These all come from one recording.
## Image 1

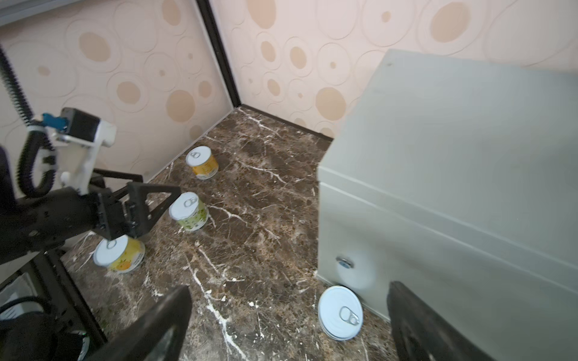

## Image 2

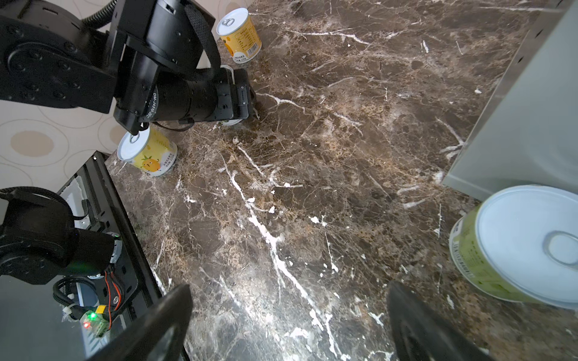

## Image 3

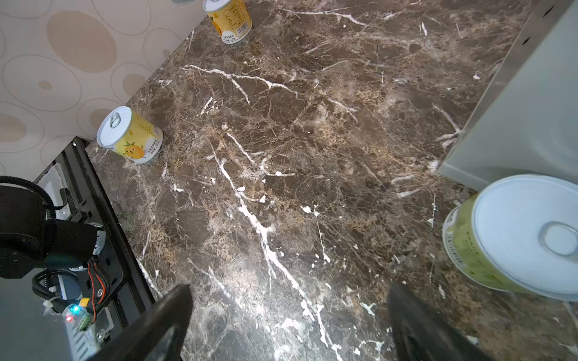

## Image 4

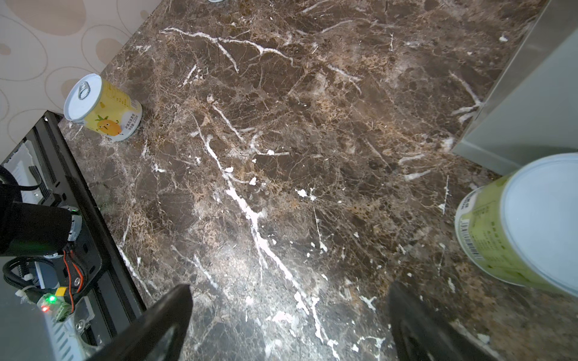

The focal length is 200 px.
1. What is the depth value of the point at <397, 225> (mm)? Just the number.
188
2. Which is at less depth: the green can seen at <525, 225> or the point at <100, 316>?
green can seen at <525, 225>
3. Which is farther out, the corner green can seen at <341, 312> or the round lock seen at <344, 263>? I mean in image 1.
corner green can
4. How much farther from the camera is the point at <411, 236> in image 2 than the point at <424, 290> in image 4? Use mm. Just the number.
46
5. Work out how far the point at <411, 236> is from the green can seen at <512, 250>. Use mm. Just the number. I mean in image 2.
80
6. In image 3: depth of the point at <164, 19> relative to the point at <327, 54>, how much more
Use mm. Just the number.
169
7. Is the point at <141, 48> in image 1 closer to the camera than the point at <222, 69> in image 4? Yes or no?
no
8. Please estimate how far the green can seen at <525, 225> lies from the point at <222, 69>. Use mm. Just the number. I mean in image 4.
361
